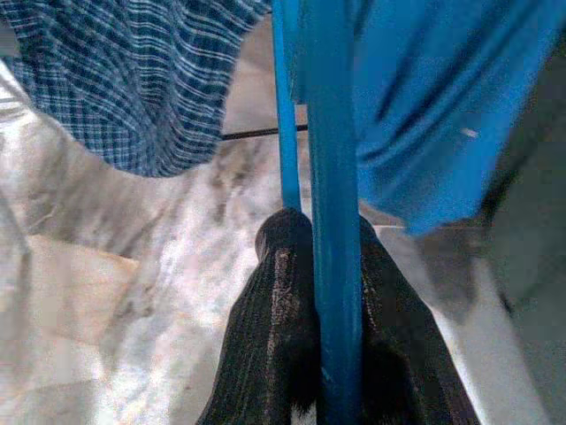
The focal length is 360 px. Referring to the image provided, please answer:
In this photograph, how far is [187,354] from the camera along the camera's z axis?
731 millimetres

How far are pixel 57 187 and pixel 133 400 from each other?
57.9cm

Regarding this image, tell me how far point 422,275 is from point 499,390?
0.249 m

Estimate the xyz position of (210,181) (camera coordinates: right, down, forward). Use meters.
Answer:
(-0.189, -0.072, 0.937)

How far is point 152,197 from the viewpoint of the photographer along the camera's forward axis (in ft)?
3.010

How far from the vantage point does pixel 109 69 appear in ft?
1.257

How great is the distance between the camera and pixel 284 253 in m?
0.070

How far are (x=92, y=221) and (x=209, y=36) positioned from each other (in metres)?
0.762

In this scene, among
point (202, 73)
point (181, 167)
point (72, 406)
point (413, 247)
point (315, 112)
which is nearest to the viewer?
point (315, 112)

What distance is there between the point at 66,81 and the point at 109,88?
4.9 centimetres

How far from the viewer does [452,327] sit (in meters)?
0.736

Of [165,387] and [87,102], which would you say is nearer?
[87,102]

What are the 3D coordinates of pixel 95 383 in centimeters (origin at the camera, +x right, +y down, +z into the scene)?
(-37.4, 34.7, 71.0)

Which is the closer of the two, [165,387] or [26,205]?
[165,387]

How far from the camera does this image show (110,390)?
0.702 metres

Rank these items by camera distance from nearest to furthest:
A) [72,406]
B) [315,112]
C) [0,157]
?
[315,112]
[72,406]
[0,157]

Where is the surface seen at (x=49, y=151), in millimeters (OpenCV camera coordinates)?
(-655, -159, 998)

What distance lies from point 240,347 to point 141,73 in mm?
351

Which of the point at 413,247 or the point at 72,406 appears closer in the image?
the point at 72,406

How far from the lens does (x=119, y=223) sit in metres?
0.884

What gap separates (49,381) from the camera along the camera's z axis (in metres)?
0.716

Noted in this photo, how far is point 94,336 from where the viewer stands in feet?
2.480

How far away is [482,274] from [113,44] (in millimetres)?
813
